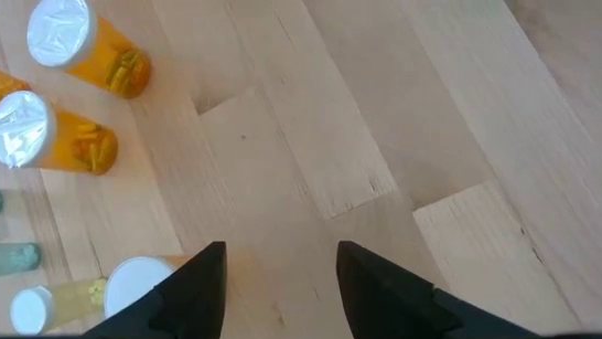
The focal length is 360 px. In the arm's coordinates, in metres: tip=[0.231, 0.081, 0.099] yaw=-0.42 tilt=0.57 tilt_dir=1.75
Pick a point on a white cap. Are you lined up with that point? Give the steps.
White cap: pixel (62, 29)
Spot straight below the gripper: (334, 249)
Offset right in the picture ≈ -0.136 m
Offset up in the picture ≈ 0.120 m
Picture right, in the arm's axes = (cos(yaw), sin(yaw)) = (cos(-0.42), sin(-0.42)) = (0.913, -0.408)
Picture up, in the arm's axes = (-sin(yaw), cos(yaw)) = (0.408, 0.913)
Move = offset right × picture right + offset up × picture up = -0.136 × (0.913, -0.408) + 0.120 × (0.408, 0.913) = (-0.075, 0.165) m
Goal = tip + move = (0.231, 0.081) + (-0.075, 0.165) = (0.156, 0.246) m
Length of the move = √((-0.075)² + 0.165²) = 0.181 m
Lined up (within 0.02 m)? 0.181 ≥ 0.02, so no
